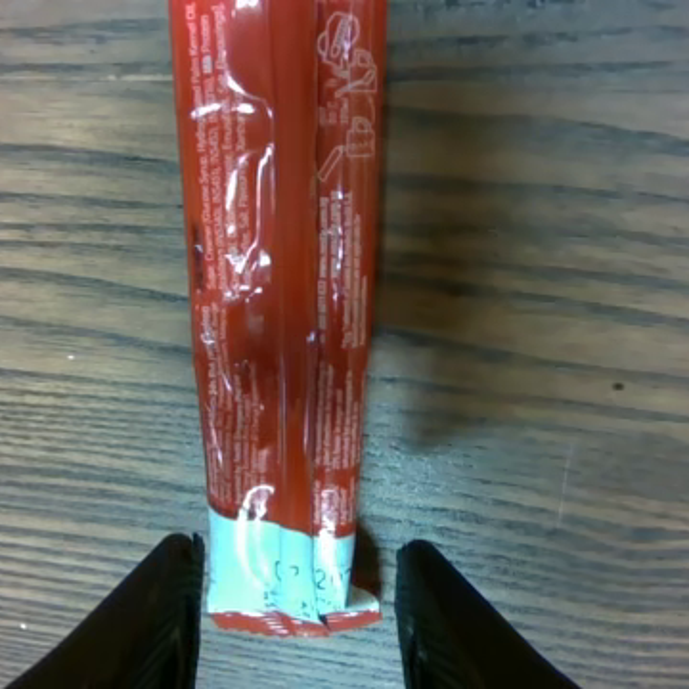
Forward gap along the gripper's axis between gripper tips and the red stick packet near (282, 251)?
About 1.2 cm.
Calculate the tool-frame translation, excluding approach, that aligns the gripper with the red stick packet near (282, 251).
Left: 0.3 cm / up: 4.7 cm.
